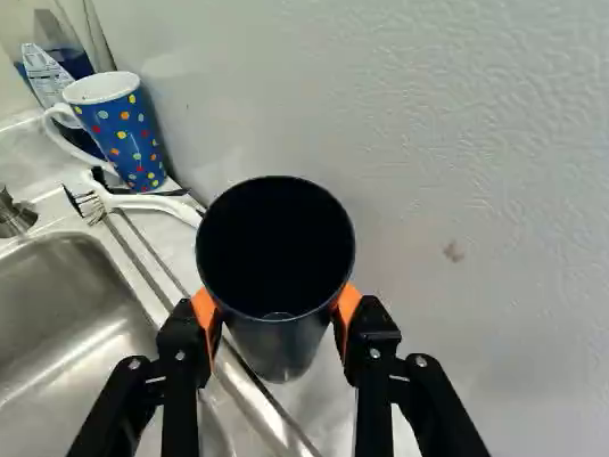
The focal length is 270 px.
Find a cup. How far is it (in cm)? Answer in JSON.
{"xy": [106, 105], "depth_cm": 30.3}
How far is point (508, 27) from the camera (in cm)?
8.2
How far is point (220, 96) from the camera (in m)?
0.227
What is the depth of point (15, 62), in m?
0.325
